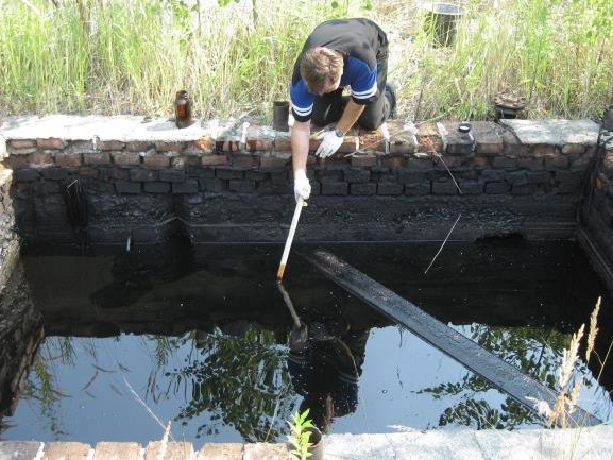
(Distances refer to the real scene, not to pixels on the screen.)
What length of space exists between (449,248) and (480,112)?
95cm

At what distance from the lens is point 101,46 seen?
4721 millimetres

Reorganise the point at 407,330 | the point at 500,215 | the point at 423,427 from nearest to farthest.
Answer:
the point at 423,427, the point at 407,330, the point at 500,215

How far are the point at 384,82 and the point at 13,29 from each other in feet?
8.30

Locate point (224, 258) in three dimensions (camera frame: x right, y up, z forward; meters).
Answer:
(-0.54, -0.19, 4.41)

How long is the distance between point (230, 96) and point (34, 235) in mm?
1585

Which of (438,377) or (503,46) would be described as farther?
(503,46)

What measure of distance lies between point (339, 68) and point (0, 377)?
2350 millimetres

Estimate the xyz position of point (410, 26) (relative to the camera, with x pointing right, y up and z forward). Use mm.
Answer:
(875, 1713, 5636)

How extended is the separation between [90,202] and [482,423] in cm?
274

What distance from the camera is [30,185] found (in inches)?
167

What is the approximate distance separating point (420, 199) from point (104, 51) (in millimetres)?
2378

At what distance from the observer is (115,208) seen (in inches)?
172

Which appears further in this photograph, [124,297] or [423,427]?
[124,297]

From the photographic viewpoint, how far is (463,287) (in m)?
4.22

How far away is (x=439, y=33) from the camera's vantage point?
553cm

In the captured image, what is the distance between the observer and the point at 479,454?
7.76 ft

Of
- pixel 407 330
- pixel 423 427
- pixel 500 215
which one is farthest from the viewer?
pixel 500 215

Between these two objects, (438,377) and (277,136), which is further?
(277,136)

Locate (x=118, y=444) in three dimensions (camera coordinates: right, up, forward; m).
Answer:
(-0.63, -0.72, 2.27)

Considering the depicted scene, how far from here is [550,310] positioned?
13.2ft

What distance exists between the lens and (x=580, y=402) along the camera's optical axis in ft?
10.8

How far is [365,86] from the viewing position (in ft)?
12.1
